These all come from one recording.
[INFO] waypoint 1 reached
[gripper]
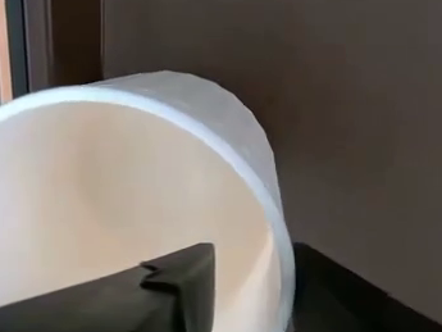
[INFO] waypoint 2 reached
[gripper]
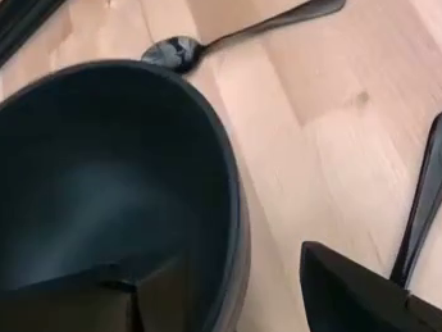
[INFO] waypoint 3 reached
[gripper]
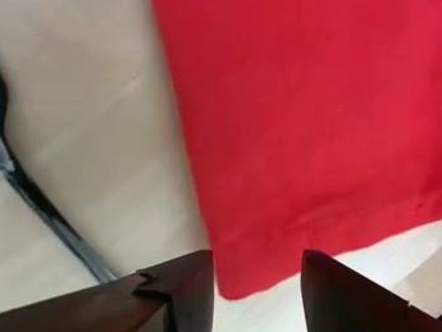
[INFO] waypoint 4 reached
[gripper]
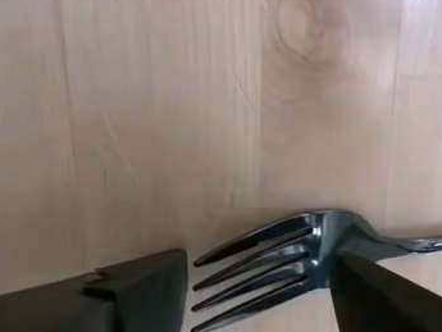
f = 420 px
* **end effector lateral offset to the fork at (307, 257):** 2.1 cm right
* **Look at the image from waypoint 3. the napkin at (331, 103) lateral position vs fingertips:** 3.3 cm right
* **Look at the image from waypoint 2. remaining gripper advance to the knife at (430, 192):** 12.3 cm
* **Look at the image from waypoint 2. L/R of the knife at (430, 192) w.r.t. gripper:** right
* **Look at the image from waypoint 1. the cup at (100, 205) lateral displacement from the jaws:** 4.9 cm left
